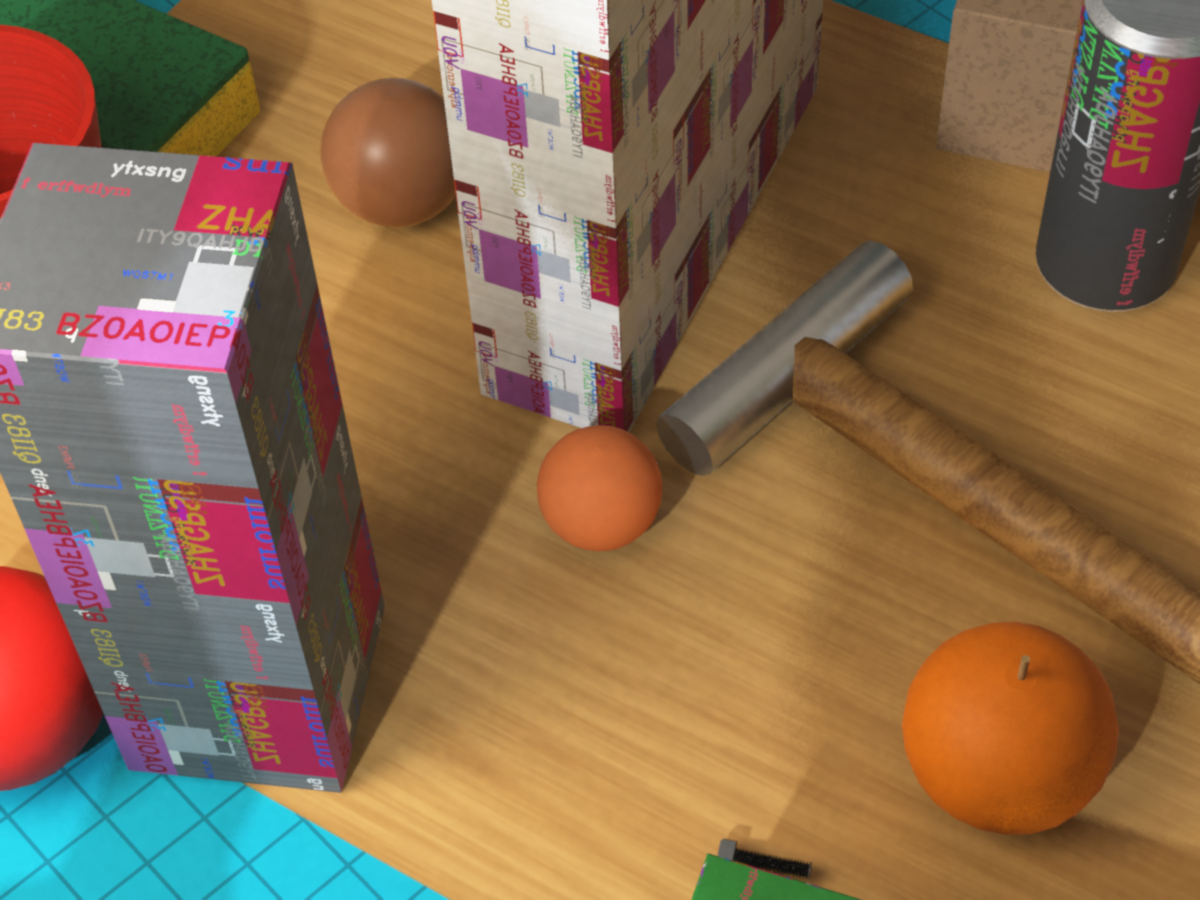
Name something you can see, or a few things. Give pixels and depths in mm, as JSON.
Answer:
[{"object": "ball", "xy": [599, 488], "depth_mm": 708}]

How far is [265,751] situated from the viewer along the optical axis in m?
0.67

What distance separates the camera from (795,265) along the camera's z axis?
0.82 meters

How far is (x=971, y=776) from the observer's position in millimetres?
633

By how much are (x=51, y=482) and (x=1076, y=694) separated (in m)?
0.30

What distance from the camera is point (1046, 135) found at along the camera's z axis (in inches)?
32.52

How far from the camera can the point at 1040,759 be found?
62.7cm

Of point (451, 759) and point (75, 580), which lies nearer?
point (75, 580)

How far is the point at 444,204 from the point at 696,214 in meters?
0.11

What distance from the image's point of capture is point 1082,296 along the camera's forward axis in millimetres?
790

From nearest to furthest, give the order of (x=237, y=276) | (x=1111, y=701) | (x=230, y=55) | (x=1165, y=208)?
(x=237, y=276)
(x=1111, y=701)
(x=1165, y=208)
(x=230, y=55)

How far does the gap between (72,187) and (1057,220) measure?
375 mm

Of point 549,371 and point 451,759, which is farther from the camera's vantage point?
point 549,371

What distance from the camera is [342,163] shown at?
2.621 feet

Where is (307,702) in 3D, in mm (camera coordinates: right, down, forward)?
(-88, 76, 641)

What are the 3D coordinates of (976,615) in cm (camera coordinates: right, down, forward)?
(12.6, 5.6, 71.9)

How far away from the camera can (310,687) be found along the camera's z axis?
633mm

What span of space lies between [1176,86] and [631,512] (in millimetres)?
227
